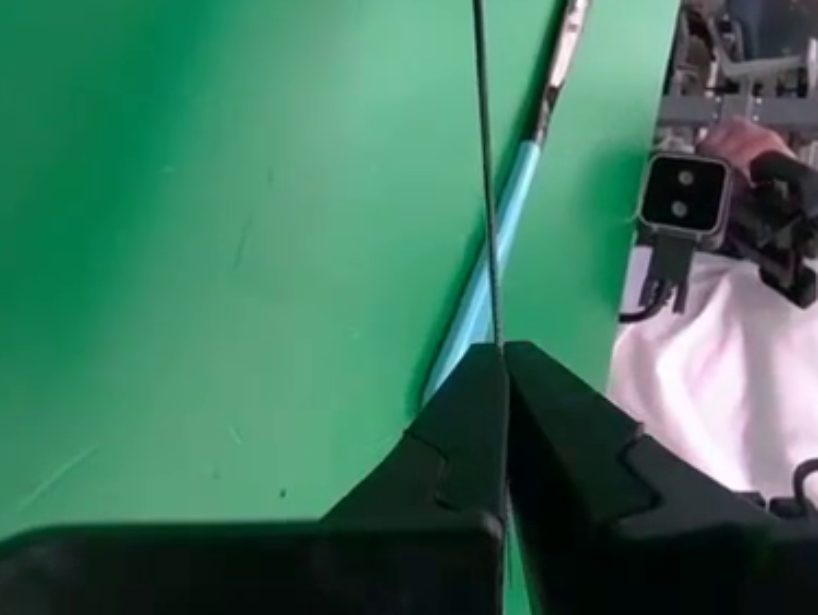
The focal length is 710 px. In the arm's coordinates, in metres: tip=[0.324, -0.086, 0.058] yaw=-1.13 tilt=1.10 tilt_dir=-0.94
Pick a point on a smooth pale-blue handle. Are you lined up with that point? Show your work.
Smooth pale-blue handle: at (471, 322)
Going straight down, the gripper lands at: (221, 325)
Error right in the image ≈ 0.098 m
Error up in the image ≈ -0.023 m
Image right, in the arm's axes = (cos(yaw), sin(yaw)) = (cos(-1.13), sin(-1.13)) = (0.427, -0.904)
Image up, in the arm's axes = (-sin(yaw), cos(yaw)) = (0.904, 0.427)
Move = error right * image right + error up * image up = 0.098 * (0.427, -0.904) + (-0.023) * (0.904, 0.427) = (0.021, -0.098) m
Target = tip + move = (0.324, -0.086) + (0.021, -0.098) = (0.345, -0.184) m
Distance to move = sqrt(0.021^2 + (-0.098)^2) = 0.100 m
Lined up (within 0.02 m)? 0.100 >= 0.02, so no
